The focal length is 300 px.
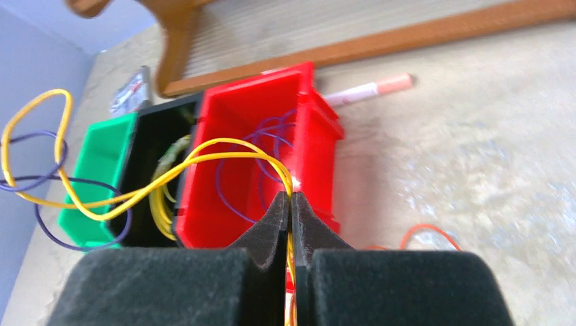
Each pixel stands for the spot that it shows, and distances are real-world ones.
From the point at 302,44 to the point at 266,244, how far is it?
32.6 cm

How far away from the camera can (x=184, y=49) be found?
48.0 cm

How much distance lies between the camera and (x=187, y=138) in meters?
0.370

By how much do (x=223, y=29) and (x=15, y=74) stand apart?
0.530m

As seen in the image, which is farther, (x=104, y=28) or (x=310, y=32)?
(x=104, y=28)

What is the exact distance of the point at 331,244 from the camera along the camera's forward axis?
83mm

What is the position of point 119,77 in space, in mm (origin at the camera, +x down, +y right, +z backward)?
(-191, -369, -619)

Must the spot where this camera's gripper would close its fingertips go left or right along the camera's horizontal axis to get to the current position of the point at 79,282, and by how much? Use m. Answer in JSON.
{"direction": "left", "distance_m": 0.022}

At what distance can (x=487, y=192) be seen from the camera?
0.212 meters

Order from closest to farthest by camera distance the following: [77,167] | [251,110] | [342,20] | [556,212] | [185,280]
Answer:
1. [185,280]
2. [556,212]
3. [251,110]
4. [342,20]
5. [77,167]

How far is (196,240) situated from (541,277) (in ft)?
0.822

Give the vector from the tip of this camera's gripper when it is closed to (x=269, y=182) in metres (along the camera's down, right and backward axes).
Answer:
(0.000, -0.024, -0.163)

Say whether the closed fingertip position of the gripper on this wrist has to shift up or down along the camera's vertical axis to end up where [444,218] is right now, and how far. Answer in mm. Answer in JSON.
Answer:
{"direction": "down", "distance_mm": 23}

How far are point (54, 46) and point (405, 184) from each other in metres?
0.869

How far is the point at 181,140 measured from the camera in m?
0.369

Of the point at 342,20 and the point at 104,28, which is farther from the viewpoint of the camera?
the point at 104,28

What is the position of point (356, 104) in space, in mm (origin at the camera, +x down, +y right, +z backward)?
(-63, 63, -293)

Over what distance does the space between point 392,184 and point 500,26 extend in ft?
0.476

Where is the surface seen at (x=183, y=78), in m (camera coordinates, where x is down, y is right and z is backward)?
(-0.145, -0.178, -0.476)

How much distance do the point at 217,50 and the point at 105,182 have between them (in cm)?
25.6

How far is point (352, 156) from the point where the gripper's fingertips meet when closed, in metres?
0.142

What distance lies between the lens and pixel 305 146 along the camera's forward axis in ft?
0.714

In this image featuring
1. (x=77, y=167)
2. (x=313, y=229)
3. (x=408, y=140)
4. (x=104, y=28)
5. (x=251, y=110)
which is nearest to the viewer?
(x=313, y=229)

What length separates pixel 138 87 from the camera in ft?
1.724

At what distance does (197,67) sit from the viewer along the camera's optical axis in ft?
1.535

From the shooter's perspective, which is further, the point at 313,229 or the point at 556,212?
the point at 556,212

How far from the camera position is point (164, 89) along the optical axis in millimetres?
449
